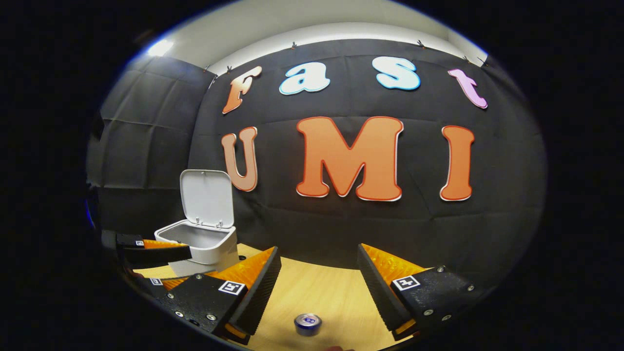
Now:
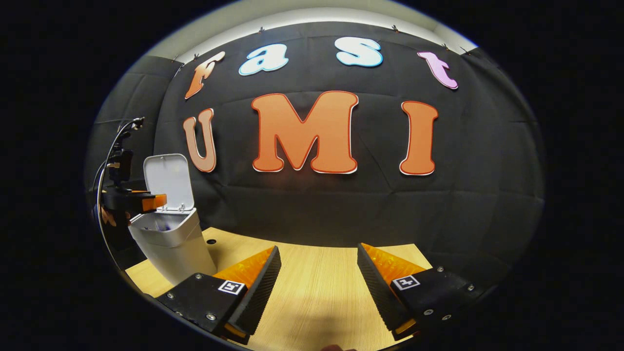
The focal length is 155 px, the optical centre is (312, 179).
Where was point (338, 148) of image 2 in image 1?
[384, 176]
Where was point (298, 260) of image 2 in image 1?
[330, 283]
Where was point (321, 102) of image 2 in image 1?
[368, 128]
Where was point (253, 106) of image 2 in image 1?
[299, 129]
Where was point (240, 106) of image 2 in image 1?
[283, 126]
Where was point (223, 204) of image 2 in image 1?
[258, 223]
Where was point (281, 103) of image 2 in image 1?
[327, 128]
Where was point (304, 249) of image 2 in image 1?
[337, 272]
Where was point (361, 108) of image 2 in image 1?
[406, 134]
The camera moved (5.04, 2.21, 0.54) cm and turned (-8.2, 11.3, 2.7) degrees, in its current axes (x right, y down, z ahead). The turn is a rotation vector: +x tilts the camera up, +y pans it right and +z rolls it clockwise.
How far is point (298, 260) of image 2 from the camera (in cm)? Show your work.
In image 1: (330, 283)
Lens distortion: too large to triangulate
Depth by eye ~ 52.6 cm
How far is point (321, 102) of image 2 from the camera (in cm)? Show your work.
In image 1: (368, 128)
Lens distortion: too large to triangulate
Depth by eye ~ 45.0 cm
